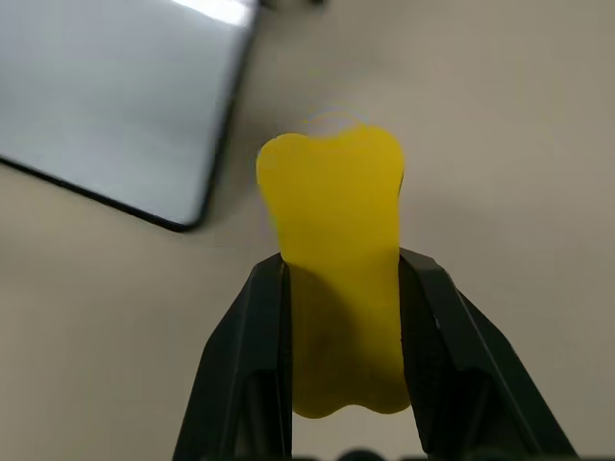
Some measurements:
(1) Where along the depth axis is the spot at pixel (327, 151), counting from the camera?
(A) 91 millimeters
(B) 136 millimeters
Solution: (A) 91 millimeters
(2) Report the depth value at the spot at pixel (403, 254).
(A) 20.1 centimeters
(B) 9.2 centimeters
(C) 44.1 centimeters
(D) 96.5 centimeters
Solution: (B) 9.2 centimeters
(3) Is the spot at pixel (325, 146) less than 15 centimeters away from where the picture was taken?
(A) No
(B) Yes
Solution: (B) Yes
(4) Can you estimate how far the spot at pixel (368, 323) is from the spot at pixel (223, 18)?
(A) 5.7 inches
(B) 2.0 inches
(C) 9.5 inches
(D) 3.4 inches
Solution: (A) 5.7 inches
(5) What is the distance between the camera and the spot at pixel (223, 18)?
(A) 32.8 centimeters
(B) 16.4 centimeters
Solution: (B) 16.4 centimeters
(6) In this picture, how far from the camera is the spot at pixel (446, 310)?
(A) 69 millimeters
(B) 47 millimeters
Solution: (A) 69 millimeters
